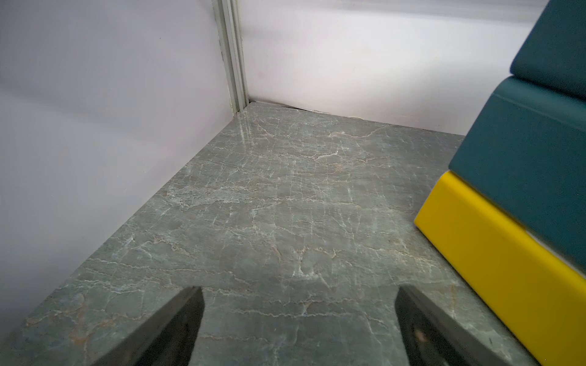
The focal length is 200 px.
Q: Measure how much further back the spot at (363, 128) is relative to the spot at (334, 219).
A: That's about 14.8 cm.
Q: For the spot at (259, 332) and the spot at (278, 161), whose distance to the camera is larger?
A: The spot at (278, 161) is further away.
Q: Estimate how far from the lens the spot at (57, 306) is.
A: I'd say 17.5 cm.
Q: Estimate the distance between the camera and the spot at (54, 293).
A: It's 18.2 cm away.
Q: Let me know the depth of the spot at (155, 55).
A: It's roughly 27.3 cm from the lens.
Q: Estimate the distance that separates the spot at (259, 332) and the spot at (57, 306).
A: Just about 17.6 cm.
